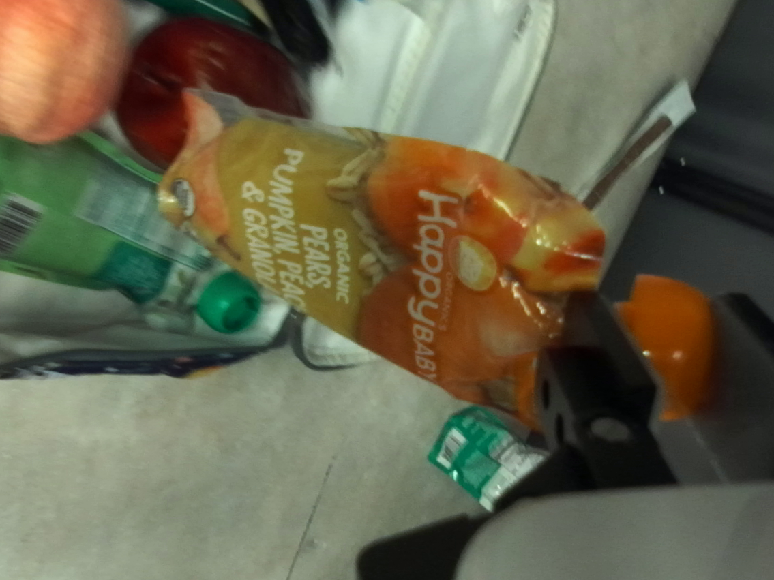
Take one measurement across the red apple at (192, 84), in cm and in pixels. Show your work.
Actual size ≈ 7.6 cm
Edges: (115, 113), (280, 51)
Apparent size = √((280 − 115)² + (113 − 51)²) = 176 px
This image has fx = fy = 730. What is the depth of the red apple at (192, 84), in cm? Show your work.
Distance = focal length × actual size ÷ apparent size = 730 × 7.6 ÷ 176 = 31.5 cm
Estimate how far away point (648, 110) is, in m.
0.657
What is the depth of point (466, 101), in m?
0.452
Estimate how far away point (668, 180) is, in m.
0.751
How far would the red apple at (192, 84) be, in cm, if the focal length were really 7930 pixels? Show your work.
Distance = focal length × actual size ÷ apparent size = 7930 × 7.6 ÷ 176 = 342.4 cm
